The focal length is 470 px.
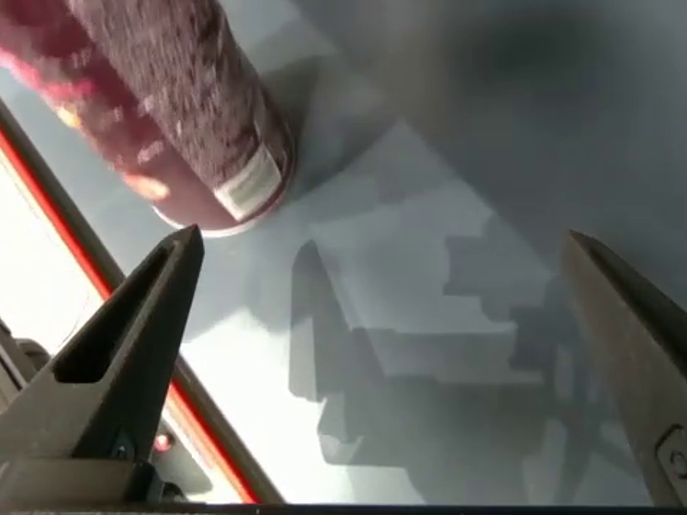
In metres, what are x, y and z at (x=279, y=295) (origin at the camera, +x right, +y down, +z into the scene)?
(-0.028, 0.016, 0.205)

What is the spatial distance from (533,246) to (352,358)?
0.093 meters

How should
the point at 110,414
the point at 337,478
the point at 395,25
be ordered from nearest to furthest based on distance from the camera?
the point at 110,414, the point at 337,478, the point at 395,25

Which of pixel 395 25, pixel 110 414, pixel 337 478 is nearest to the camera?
pixel 110 414

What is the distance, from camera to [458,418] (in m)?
0.189

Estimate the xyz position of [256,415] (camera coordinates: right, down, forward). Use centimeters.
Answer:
(-3.6, 6.5, 19.4)

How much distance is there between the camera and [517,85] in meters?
0.224

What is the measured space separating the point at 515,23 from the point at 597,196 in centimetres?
9.7

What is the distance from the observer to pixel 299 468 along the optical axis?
188mm

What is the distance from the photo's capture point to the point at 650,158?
0.696ft

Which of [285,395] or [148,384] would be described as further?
[285,395]

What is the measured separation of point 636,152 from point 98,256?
247 mm

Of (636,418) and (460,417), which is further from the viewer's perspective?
(460,417)

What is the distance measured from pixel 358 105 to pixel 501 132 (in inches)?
2.71

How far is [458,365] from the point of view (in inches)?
7.65

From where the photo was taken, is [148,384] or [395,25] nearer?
[148,384]

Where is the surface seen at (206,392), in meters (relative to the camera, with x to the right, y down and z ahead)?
(-0.058, 0.057, 0.198)

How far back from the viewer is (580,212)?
0.208 meters

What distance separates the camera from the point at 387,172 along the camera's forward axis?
216mm

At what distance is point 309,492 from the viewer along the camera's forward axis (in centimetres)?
18.6

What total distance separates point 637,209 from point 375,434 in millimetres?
151

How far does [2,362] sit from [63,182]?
8.40 inches

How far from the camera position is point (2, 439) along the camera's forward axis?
2.64 inches
